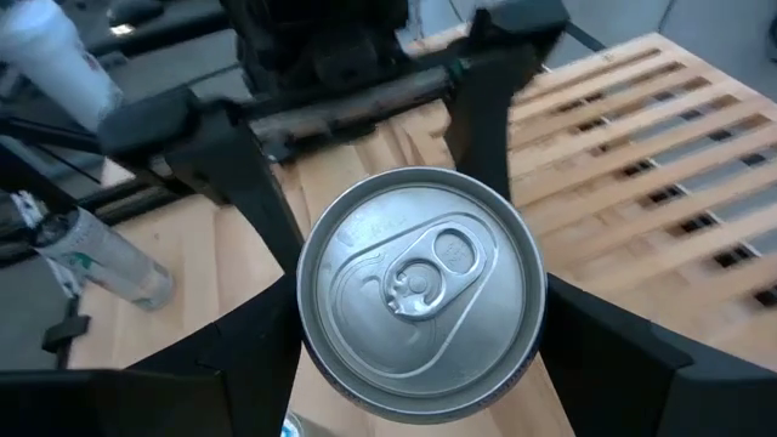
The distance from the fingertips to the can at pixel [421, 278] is 1.9 centimeters.
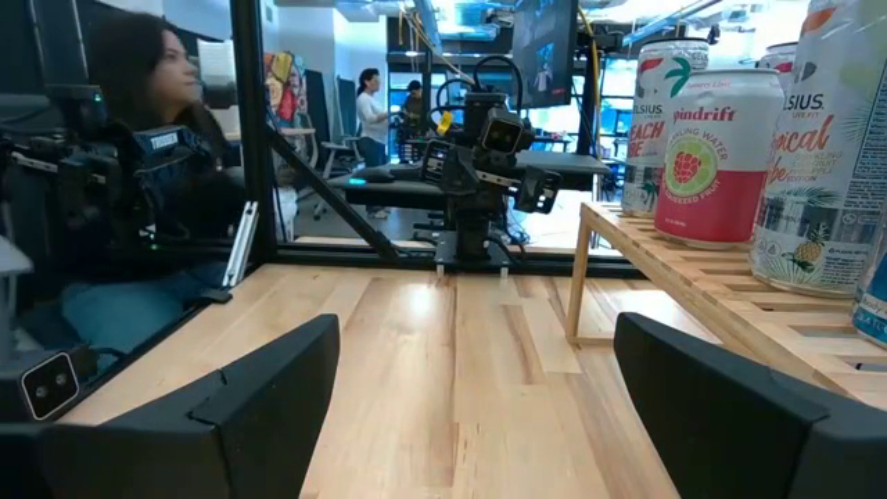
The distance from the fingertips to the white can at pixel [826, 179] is 22.0 centimeters.
